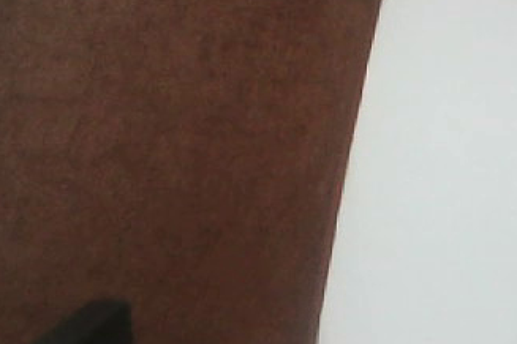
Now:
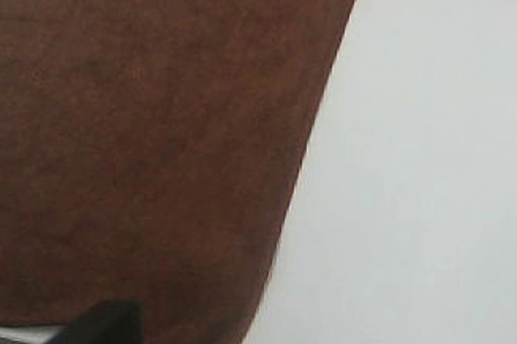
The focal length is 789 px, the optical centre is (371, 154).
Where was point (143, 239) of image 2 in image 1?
[193, 341]
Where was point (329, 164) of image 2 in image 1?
[359, 247]
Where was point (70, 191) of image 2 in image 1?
[120, 294]
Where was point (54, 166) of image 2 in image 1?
[101, 267]
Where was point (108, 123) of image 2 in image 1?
[144, 216]
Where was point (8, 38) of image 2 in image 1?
[35, 124]
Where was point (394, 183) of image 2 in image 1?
[423, 264]
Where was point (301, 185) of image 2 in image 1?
[333, 272]
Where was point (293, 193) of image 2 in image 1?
[327, 282]
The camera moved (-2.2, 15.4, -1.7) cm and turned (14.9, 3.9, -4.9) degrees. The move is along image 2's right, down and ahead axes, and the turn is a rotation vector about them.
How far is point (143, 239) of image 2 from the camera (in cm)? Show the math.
Match in image 1: (193, 341)
Lens distortion: small
With the camera's turn undone = (193, 341) rotated by (-14.9, -3.9, 4.9) degrees = (87, 563)
Shift in y = 563 - 239 = 324 px
Pixels from centre = 563 - 154 = 409 px
Depth = (focal length × move down - pixels from centre × move ahead) / shift = (789 × 15.4 - 409 × (-1.7)) / 324 = (12150.6 - (-695.3)) / 324 = 12845.9 / 324 = 39.6 cm
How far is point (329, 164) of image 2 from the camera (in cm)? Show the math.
Match in image 1: (359, 247)
Lens distortion: small
With the camera's turn undone = (359, 247) rotated by (-14.9, -3.9, 4.9) degrees = (285, 463)
Shift in y = 463 - 164 = 299 px
Pixels from centre = 463 - 154 = 309 px
Depth = (focal length × move down - pixels from centre × move ahead) / shift = (789 × 15.4 - 309 × (-1.7)) / 299 = (12150.6 - (-525.3)) / 299 = 12675.9 / 299 = 42.4 cm
